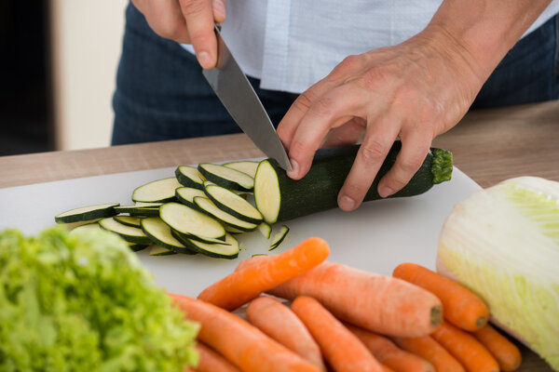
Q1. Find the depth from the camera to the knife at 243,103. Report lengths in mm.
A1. approx. 788 millimetres

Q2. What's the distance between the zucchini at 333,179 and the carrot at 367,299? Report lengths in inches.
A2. approx. 7.7 inches

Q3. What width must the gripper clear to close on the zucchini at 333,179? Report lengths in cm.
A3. approx. 4.7 centimetres

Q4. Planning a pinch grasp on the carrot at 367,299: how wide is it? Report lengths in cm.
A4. approx. 3.6 centimetres

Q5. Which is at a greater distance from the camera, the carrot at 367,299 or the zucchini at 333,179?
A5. the zucchini

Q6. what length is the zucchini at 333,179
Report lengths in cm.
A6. approx. 16.5 centimetres

